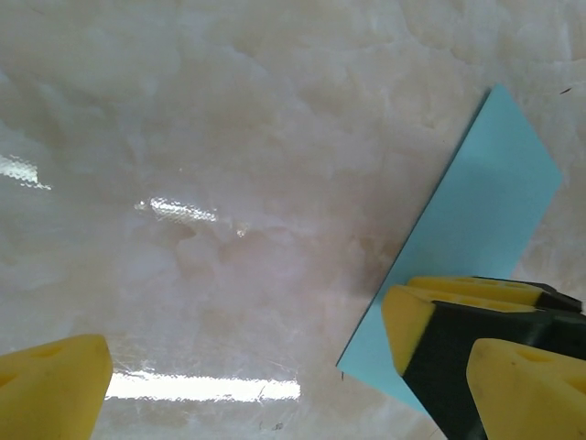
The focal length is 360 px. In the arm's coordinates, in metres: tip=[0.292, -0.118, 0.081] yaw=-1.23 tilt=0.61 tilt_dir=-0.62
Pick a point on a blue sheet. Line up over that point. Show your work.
Blue sheet: pixel (485, 210)
Where the gripper would land: (208, 285)
Gap right in the picture ≈ 0.181 m
Gap up in the picture ≈ 0.027 m
Picture right, in the arm's axes = (cos(yaw), sin(yaw)) = (cos(-1.23), sin(-1.23)) = (0.334, -0.942)
Picture up, in the arm's axes = (-sin(yaw), cos(yaw)) = (0.942, 0.334)
Move = gap right × picture right + gap up × picture up = 0.181 × (0.334, -0.942) + 0.027 × (0.942, 0.334) = (0.086, -0.161) m
New position = tip + move = (0.292, -0.118) + (0.086, -0.161) = (0.378, -0.279) m
Length of the move = √(0.086² + (-0.161)²) = 0.183 m
Lined up to begin with (within 0.02 m)? 0.183 ≥ 0.02, so no
